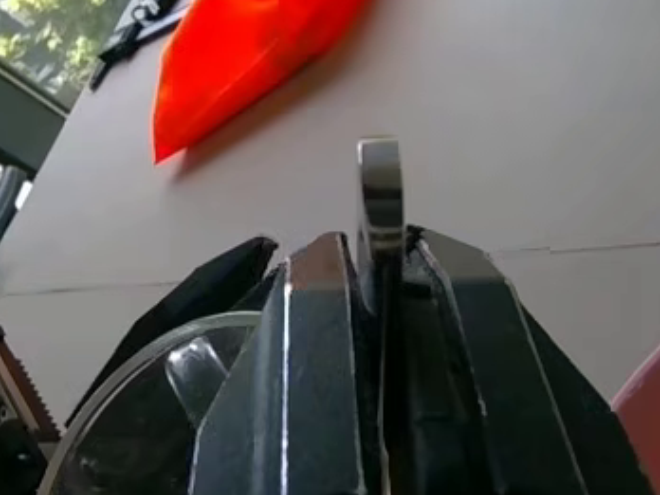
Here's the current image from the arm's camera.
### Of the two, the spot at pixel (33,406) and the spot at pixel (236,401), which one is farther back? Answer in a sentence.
In this photo, of the spot at pixel (33,406) and the spot at pixel (236,401), the more distant one is the spot at pixel (33,406).

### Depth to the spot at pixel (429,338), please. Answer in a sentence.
Measured from the camera, the spot at pixel (429,338) is 2.9 inches away.

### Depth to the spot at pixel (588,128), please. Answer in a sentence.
The image puts the spot at pixel (588,128) at a depth of 10.4 inches.

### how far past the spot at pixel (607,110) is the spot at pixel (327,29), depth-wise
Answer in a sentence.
Measured from the camera, the spot at pixel (327,29) sits behind the spot at pixel (607,110) by 6.5 inches.

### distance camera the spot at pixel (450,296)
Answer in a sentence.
From the look of it, the spot at pixel (450,296) is 3.0 inches from the camera.

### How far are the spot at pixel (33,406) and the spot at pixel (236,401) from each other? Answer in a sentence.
The segment joining the spot at pixel (33,406) and the spot at pixel (236,401) has a length of 5.5 inches.

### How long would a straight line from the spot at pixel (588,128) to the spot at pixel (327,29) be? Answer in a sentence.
Measured point to point, the spot at pixel (588,128) and the spot at pixel (327,29) are 8.1 inches apart.

